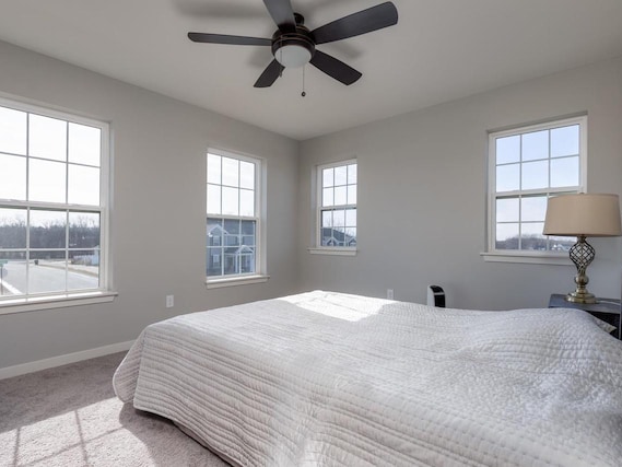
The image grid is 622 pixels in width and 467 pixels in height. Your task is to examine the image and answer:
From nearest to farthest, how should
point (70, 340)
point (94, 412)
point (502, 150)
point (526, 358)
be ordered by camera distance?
point (526, 358), point (94, 412), point (70, 340), point (502, 150)

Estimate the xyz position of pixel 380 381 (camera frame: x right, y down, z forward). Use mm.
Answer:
(231, 492, 1148)

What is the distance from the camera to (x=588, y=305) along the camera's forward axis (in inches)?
92.0

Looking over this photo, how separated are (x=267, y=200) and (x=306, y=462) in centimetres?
362

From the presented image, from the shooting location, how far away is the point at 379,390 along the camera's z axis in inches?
42.8

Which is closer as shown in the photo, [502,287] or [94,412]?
[94,412]

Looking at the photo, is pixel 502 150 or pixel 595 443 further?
pixel 502 150

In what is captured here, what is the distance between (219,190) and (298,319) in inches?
99.2

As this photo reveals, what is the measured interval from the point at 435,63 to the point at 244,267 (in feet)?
9.82

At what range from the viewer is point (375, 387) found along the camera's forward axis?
3.63 feet

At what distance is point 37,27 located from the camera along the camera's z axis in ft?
7.45

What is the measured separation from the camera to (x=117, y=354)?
2.99 metres

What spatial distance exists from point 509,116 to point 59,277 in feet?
13.8

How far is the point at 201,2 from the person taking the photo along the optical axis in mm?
2050

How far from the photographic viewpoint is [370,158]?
4.15 metres

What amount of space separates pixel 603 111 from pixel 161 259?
4.04 meters

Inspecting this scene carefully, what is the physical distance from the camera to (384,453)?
97 centimetres

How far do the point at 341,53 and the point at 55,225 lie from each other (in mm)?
2712

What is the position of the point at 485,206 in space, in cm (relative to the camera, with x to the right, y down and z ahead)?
(167, -26, 335)

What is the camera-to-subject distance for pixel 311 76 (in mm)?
2956

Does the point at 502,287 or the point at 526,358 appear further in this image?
the point at 502,287

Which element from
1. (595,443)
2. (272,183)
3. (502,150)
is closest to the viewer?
(595,443)

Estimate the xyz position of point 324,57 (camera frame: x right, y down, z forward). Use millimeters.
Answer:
(81, -1123, 2179)
